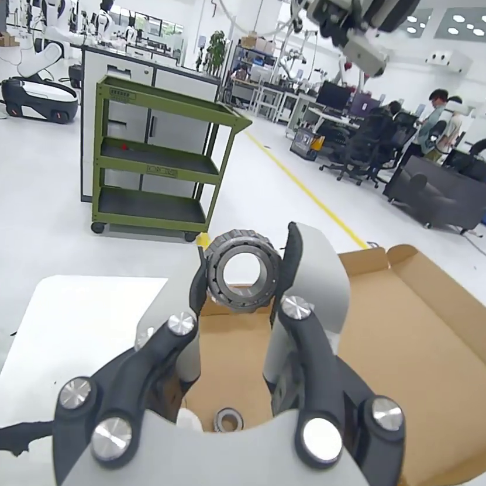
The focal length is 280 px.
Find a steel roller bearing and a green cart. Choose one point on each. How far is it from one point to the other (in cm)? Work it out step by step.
Steel roller bearing: at (234, 243), depth ≈ 11.9 cm
Green cart: at (114, 206), depth ≈ 151.3 cm
Offset across the image ≈ 66.1 cm
Depth offset = 151.3 - 11.9 = 139.4 cm
Distance = sqrt(offset across the image^2 + depth offset^2) = sqrt(66.1^2 + 139.4^2) = 154.3 cm
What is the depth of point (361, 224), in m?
2.419
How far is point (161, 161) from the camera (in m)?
1.381
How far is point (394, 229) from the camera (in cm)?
253.1
